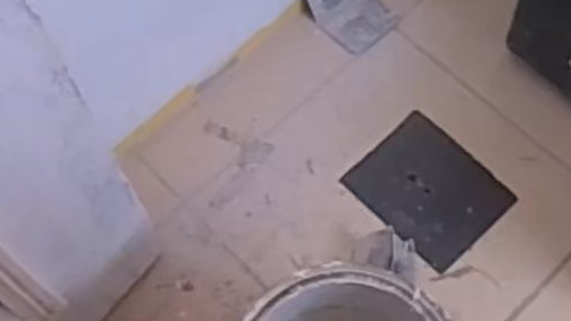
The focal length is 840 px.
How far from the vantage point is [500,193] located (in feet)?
2.796

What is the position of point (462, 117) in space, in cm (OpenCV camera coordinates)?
(18.8, -4.6, 89.2)

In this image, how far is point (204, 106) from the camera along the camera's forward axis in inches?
35.75

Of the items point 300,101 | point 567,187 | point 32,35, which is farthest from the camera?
point 300,101

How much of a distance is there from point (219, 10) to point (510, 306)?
0.402m

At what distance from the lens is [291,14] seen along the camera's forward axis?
95.6 centimetres

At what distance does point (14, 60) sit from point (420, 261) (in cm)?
47.6

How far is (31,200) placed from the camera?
597mm

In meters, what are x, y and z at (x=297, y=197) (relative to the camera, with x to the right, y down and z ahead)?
(0.013, 0.038, 0.863)

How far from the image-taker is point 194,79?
2.988 feet

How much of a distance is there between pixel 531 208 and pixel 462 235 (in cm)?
7.4

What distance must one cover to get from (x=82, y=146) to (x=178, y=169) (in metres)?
0.261

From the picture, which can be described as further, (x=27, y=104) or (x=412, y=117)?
(x=412, y=117)

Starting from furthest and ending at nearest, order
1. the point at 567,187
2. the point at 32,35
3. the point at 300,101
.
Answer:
the point at 300,101 > the point at 567,187 > the point at 32,35

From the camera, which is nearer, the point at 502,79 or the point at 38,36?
the point at 38,36

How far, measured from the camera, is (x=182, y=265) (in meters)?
0.815

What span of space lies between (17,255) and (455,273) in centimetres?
41.8

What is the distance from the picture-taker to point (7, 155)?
54.4cm

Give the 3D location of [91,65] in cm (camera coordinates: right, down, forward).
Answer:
(-16.8, -8.2, 73.1)

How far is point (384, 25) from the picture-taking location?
95.5cm

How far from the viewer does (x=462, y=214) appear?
849 millimetres

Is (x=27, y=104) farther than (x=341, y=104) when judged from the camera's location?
No

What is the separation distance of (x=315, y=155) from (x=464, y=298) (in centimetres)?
21.2
